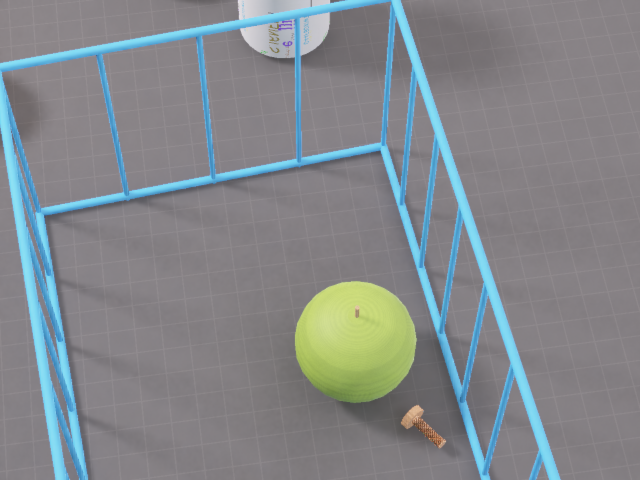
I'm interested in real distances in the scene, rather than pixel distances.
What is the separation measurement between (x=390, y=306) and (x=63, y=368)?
0.20 meters

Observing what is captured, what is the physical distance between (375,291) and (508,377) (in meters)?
0.13

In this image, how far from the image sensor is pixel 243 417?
2.882ft

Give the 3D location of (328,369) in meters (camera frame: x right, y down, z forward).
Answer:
(0.005, 0.072, 0.840)

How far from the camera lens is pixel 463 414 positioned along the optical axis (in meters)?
0.88

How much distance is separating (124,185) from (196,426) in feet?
0.53

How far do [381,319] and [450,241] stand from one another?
117 millimetres

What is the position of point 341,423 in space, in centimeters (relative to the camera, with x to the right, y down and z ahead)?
(1.2, 10.7, 87.7)

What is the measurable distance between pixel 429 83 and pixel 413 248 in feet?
0.43

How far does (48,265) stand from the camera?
0.91m

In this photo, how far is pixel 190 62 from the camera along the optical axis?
1.01 metres

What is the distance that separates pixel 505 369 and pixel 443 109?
190mm

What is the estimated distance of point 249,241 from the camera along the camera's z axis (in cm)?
93.8

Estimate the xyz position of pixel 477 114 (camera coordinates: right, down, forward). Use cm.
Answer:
(10.3, -8.2, 98.7)

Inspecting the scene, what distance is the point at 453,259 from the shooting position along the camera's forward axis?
2.697 ft

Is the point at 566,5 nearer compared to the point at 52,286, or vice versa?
the point at 52,286

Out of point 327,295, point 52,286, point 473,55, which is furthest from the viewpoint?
point 473,55

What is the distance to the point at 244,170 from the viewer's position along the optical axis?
3.142ft

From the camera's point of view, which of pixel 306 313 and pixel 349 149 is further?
pixel 349 149

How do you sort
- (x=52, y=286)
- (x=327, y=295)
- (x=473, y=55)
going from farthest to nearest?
(x=473, y=55)
(x=52, y=286)
(x=327, y=295)

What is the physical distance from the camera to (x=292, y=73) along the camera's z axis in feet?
3.29

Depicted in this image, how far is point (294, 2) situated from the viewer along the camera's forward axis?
3.129 ft

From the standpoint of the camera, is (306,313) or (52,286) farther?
(52,286)
